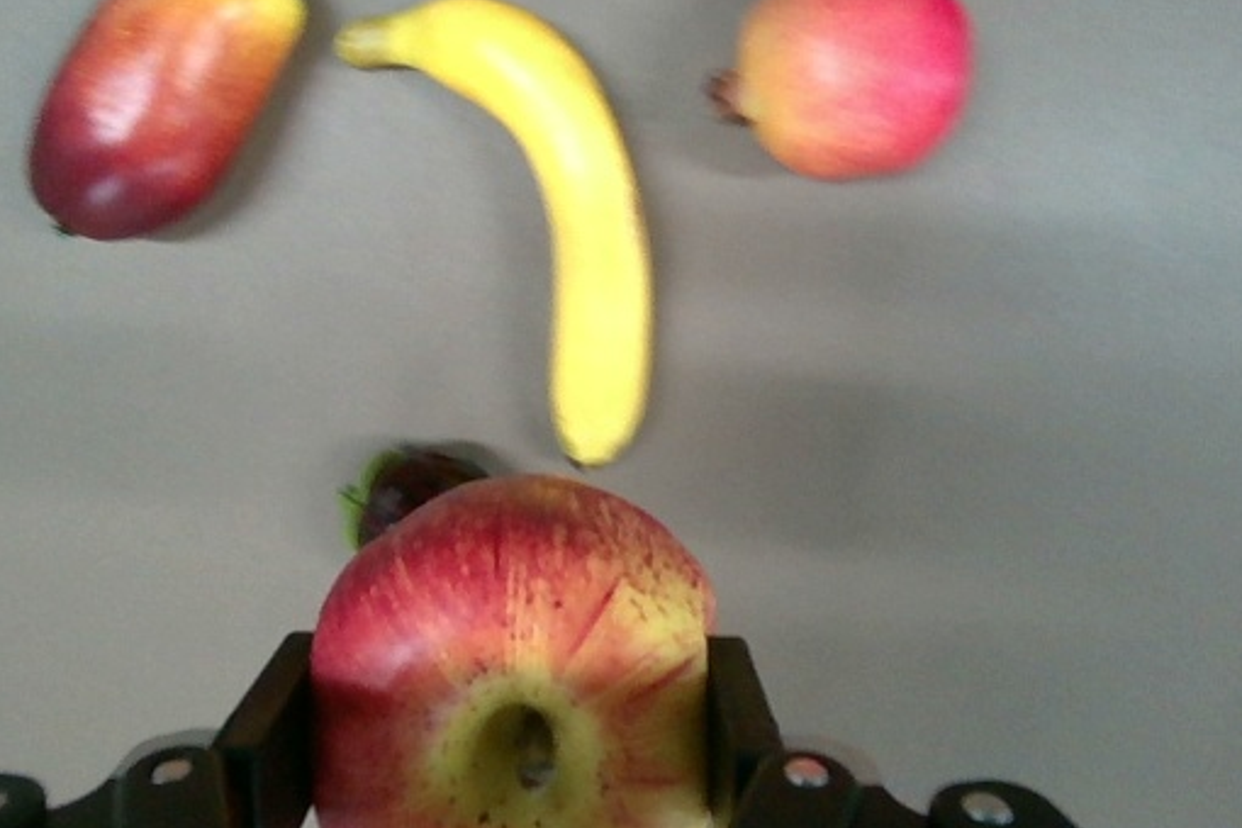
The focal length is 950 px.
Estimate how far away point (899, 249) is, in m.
0.377
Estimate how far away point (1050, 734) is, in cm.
41.3
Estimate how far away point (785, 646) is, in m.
0.408
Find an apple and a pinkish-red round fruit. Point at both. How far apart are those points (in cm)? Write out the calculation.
Apple: pixel (507, 651), depth ≈ 13.6 cm
Pinkish-red round fruit: pixel (848, 84), depth ≈ 29.9 cm
Offset across the image ≈ 16.1 cm
Depth offset = 29.9 − 13.6 = 16.3 cm
Straight-line distance = √(offset across the image² + depth offset²) = √(16.1² + 16.3²) = 22.9 cm
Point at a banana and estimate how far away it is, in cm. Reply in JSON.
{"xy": [493, 49], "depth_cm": 33.2}
